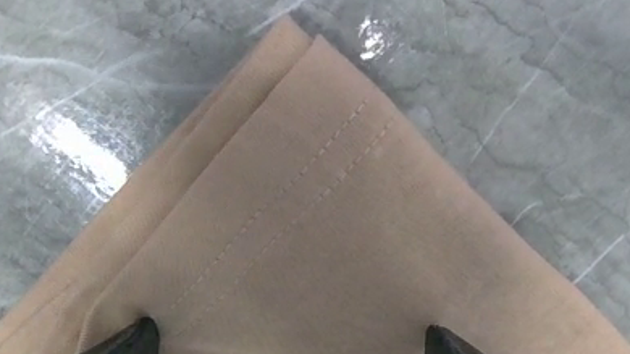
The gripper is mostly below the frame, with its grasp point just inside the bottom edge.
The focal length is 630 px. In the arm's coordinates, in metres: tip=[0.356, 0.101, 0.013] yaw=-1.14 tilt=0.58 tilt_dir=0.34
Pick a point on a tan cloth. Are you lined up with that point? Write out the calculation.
Tan cloth: at (293, 238)
Spot straight below the gripper: (285, 330)
Offset right in the picture: about 0.002 m
Offset up in the picture: about 0.023 m
Picture right, in the arm's axes = (cos(yaw), sin(yaw)) = (cos(-1.14), sin(-1.14)) = (0.418, -0.909)
Picture up, in the arm's axes = (-sin(yaw), cos(yaw)) = (0.909, 0.418)
Move = offset right * picture right + offset up * picture up = 0.002 * (0.418, -0.909) + 0.023 * (0.909, 0.418) = (0.022, 0.008) m
Target = tip + move = (0.356, 0.101) + (0.022, 0.008) = (0.378, 0.109) m
Length of the move = sqrt(0.022^2 + 0.008^2) = 0.023 m
Lined up (within 0.02 m)? 0.023 >= 0.02, so no
